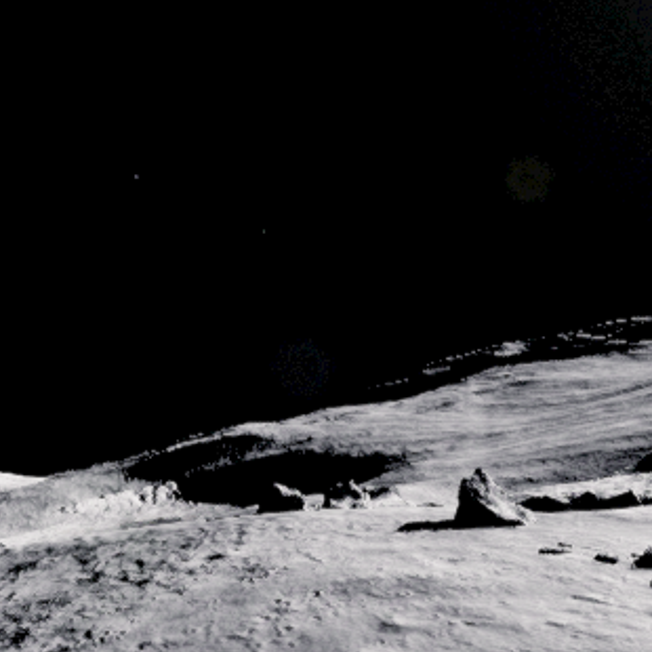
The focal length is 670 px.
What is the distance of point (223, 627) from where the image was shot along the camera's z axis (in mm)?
18942

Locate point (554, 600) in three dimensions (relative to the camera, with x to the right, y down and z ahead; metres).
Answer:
(5.85, 6.90, 16.78)

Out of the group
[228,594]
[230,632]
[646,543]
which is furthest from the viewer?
[646,543]

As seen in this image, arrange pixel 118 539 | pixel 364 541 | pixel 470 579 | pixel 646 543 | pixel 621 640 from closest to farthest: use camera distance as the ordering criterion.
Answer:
pixel 621 640, pixel 470 579, pixel 646 543, pixel 364 541, pixel 118 539

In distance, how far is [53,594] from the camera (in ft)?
101

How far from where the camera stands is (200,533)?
127 ft

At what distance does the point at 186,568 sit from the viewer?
94.2ft

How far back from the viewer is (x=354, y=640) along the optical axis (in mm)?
15792

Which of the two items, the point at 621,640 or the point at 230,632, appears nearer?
the point at 621,640

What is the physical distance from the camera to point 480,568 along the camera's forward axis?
832 inches

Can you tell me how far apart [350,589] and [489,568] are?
4.36m

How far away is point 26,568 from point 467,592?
30.5m

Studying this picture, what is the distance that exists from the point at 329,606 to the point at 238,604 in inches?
130

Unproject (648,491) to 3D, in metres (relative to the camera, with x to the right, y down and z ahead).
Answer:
(19.88, 10.23, 39.34)

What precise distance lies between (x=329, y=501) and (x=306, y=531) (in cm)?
2130

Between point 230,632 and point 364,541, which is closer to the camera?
point 230,632

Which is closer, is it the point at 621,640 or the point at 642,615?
the point at 621,640

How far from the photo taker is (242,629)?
18395 mm

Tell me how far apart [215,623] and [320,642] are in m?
4.47

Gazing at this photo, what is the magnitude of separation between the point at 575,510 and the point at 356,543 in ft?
51.0

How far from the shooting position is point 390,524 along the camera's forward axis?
33431 mm

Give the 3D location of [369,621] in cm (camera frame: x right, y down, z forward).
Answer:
(125, 714, 1700)

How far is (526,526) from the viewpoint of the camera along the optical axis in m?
30.5
